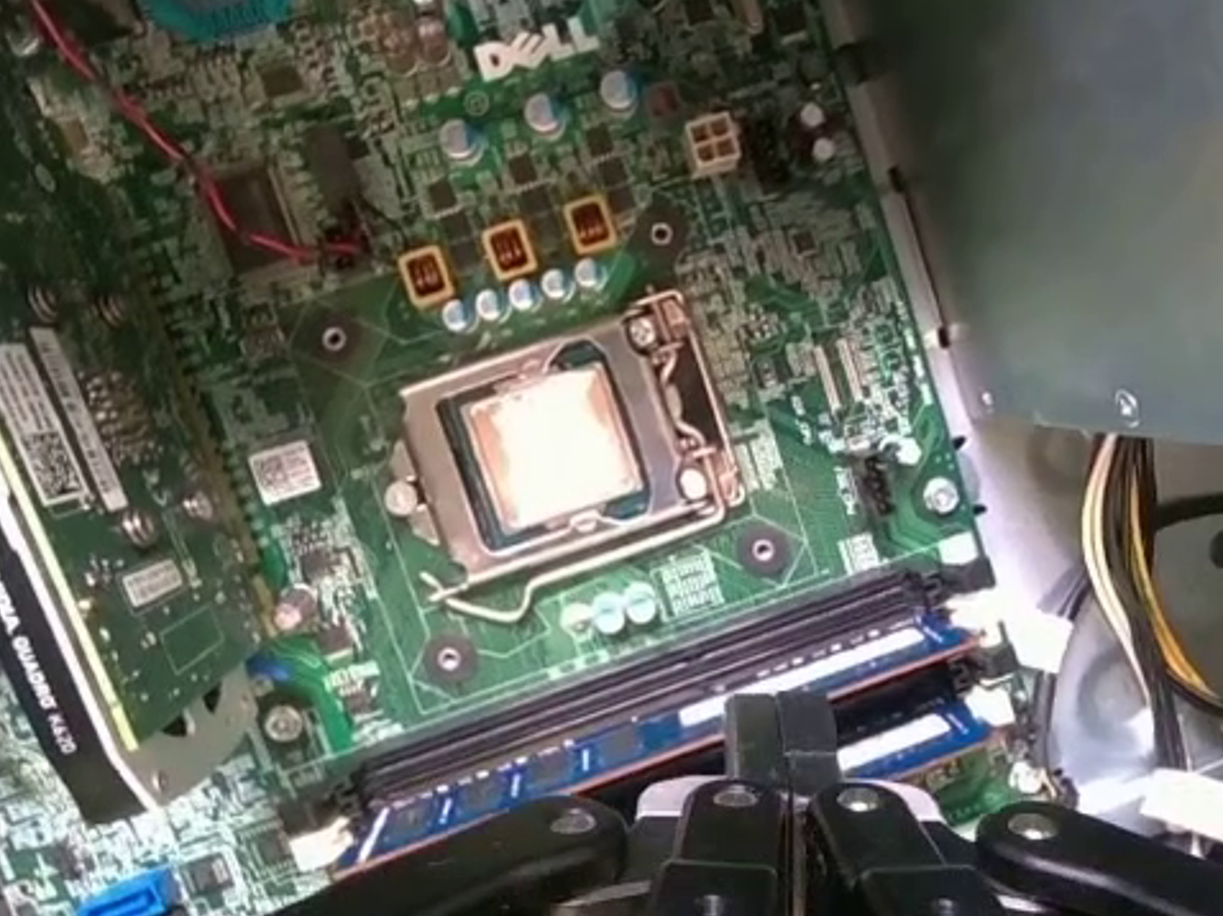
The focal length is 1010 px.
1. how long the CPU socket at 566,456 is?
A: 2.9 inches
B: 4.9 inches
A
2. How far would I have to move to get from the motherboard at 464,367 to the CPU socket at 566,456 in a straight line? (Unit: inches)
1.2 inches
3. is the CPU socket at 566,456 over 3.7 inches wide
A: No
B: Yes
A
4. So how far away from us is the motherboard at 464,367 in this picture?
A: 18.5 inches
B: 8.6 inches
B
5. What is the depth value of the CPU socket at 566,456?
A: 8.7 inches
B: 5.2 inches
A
